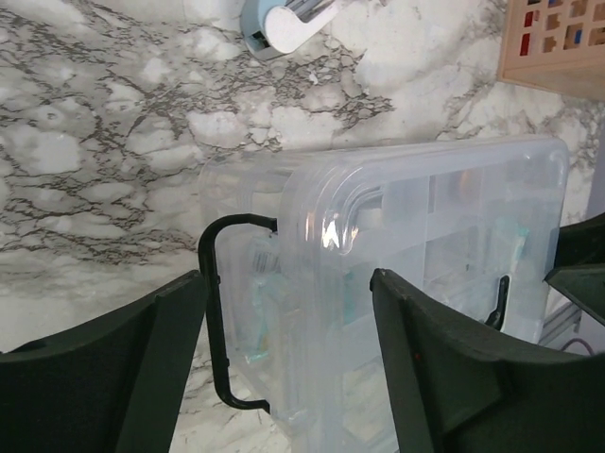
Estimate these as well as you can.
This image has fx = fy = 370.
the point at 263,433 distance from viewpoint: 0.316 m
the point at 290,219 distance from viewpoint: 0.139 m
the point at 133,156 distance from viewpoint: 0.209 m
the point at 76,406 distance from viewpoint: 0.065 m
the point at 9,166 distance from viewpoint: 0.177 m
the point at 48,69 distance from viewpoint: 0.178 m
